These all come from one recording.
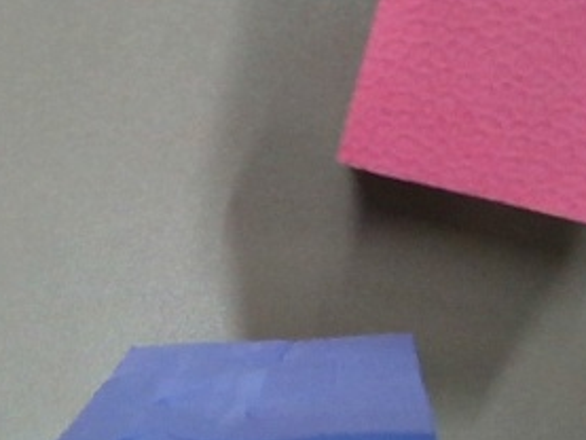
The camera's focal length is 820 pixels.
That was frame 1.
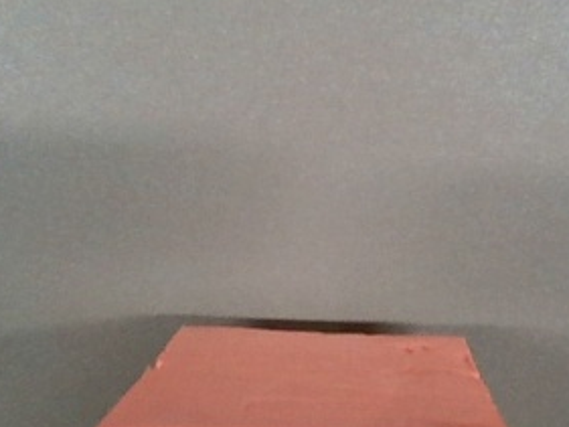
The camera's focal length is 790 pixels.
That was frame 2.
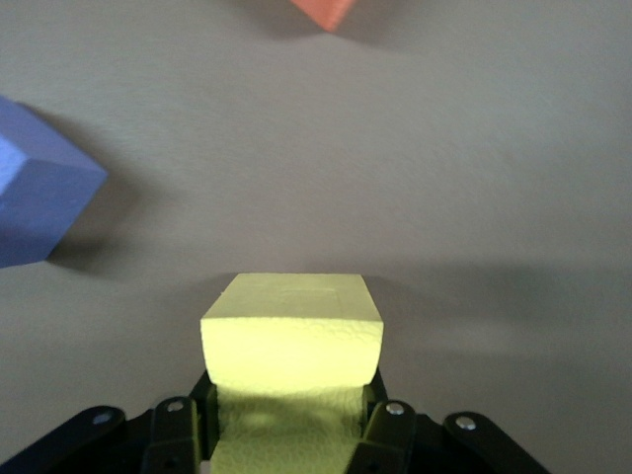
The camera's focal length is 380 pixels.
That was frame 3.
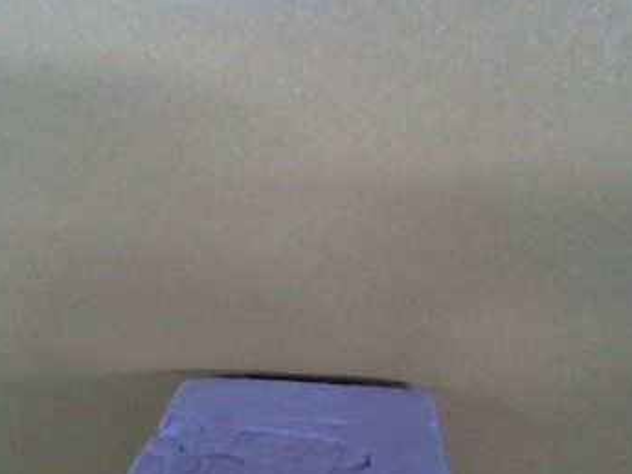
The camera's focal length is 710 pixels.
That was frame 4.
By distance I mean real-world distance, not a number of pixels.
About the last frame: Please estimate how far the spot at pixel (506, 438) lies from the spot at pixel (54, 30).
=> 142 mm
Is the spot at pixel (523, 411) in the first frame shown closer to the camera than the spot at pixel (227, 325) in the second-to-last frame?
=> no
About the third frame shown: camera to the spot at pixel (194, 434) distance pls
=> 98 mm
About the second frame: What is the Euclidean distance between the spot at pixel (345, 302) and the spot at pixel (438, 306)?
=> 23 mm
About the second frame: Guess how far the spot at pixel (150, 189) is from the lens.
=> 190 mm
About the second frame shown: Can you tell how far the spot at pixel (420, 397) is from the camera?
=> 132 mm
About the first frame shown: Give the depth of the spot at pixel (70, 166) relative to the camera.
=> 220 mm
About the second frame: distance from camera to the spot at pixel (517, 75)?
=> 182 mm
